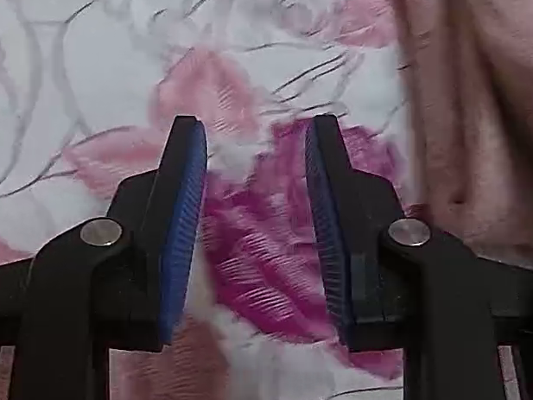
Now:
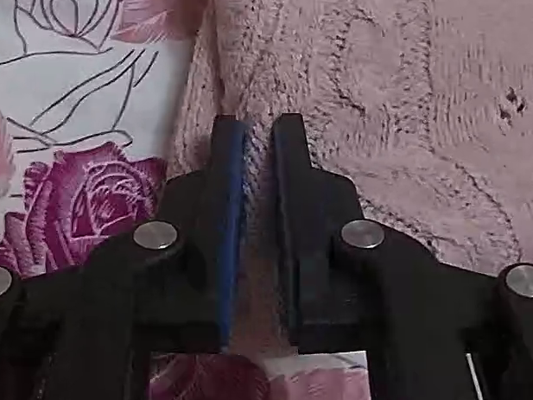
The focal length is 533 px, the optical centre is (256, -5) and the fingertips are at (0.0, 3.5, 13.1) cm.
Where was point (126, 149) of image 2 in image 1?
[341, 118]
